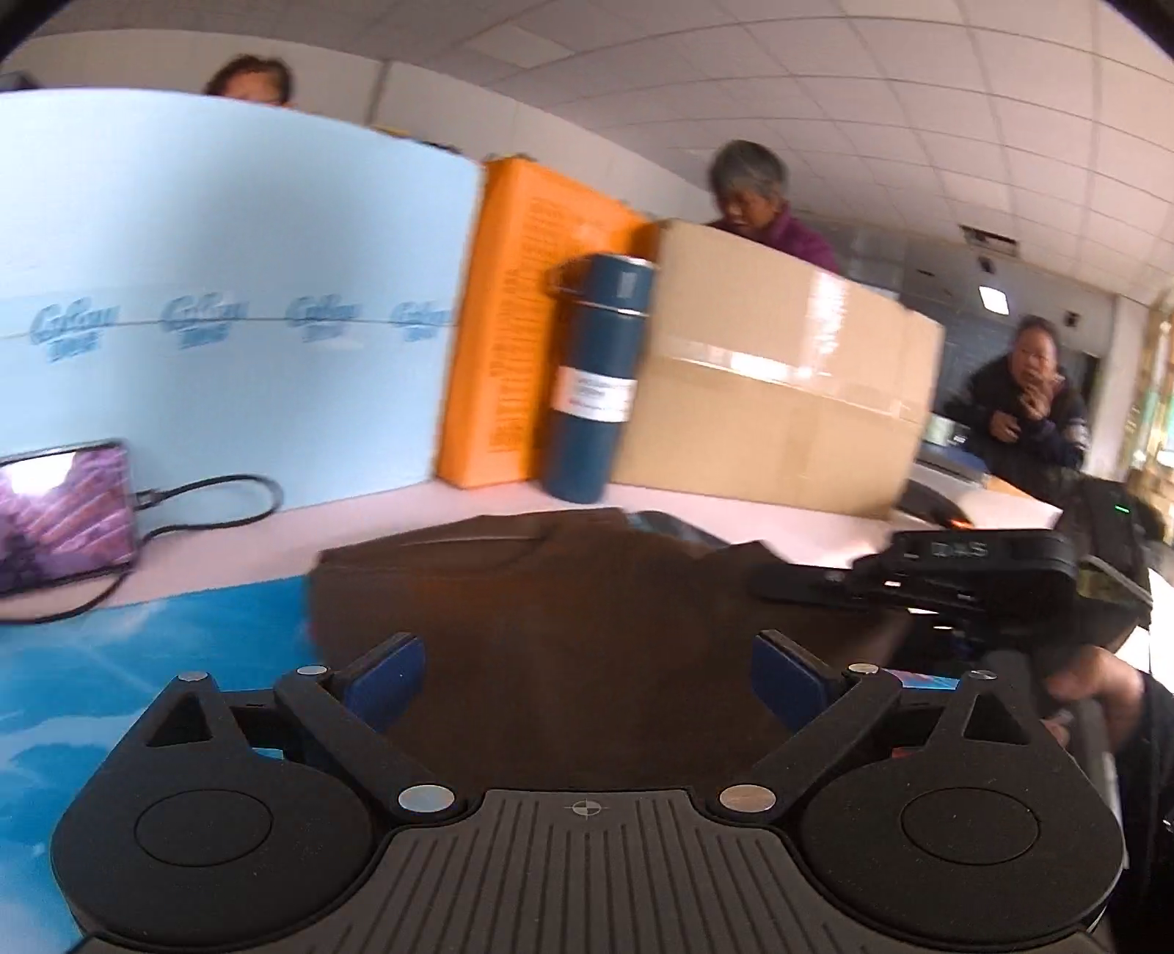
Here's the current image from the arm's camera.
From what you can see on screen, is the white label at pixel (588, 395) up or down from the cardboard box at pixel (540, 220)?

Down.

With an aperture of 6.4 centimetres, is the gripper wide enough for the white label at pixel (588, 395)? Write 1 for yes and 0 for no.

1

